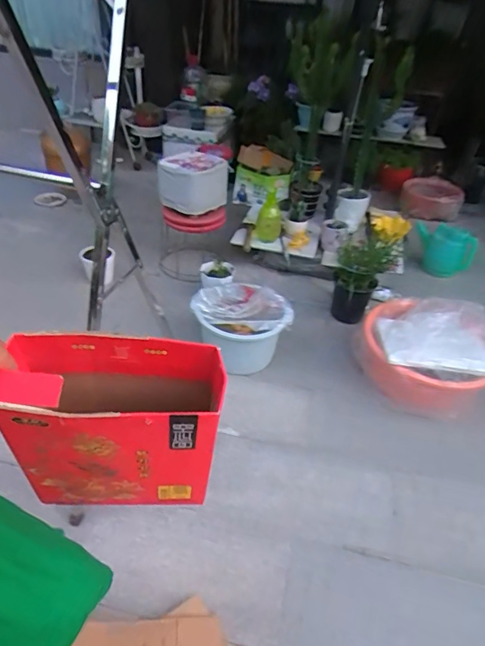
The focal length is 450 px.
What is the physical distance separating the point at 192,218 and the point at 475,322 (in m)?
1.341

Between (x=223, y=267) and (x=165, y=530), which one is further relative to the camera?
(x=223, y=267)

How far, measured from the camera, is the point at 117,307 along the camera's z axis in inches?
62.06

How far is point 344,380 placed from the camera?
73.16 inches

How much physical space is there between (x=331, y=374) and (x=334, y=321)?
351mm

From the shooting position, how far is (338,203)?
2.578 m

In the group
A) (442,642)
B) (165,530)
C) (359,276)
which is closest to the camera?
(442,642)

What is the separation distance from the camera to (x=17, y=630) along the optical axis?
23.55 inches

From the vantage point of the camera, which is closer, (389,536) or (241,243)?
(389,536)

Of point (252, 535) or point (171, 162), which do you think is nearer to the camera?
point (252, 535)

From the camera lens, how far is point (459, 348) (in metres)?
1.614

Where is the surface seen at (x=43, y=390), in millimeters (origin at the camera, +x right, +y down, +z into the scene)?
(-252, 85, 573)

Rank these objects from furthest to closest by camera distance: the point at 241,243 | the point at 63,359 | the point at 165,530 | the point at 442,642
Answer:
the point at 241,243
the point at 165,530
the point at 442,642
the point at 63,359

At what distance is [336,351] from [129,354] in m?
1.460

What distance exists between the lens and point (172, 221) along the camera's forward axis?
2299 mm

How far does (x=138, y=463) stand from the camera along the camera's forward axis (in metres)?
0.672

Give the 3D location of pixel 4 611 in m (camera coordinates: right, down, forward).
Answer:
(-0.297, 0.361, 0.566)

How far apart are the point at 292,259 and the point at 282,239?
0.130m

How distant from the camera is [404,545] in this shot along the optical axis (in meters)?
1.337

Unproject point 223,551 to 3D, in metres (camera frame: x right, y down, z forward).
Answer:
(-0.054, 0.654, 1.294)

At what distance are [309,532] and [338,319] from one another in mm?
1080

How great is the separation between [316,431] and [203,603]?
70.8 centimetres

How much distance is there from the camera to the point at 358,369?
190.3cm
